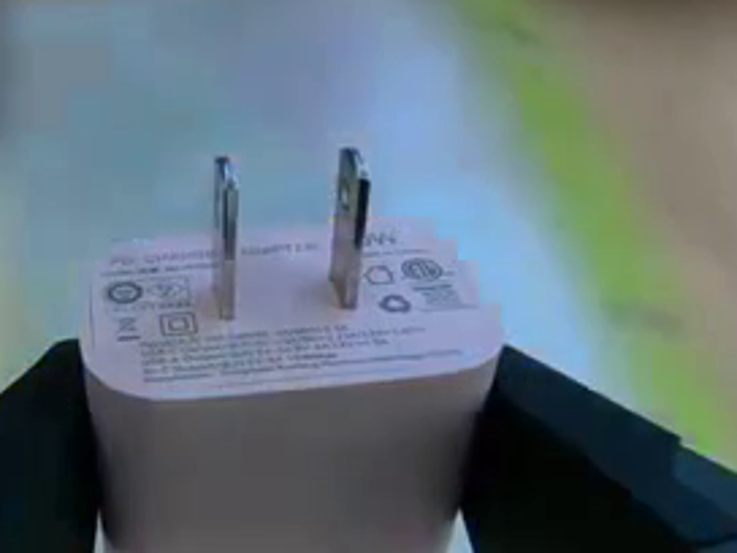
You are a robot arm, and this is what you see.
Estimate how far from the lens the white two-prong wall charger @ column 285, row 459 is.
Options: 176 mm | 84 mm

84 mm

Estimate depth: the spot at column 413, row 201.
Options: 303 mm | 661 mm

303 mm

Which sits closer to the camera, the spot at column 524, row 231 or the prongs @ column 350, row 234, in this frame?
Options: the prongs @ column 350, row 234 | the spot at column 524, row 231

the prongs @ column 350, row 234

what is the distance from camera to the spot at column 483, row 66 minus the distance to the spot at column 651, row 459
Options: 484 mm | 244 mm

244 mm

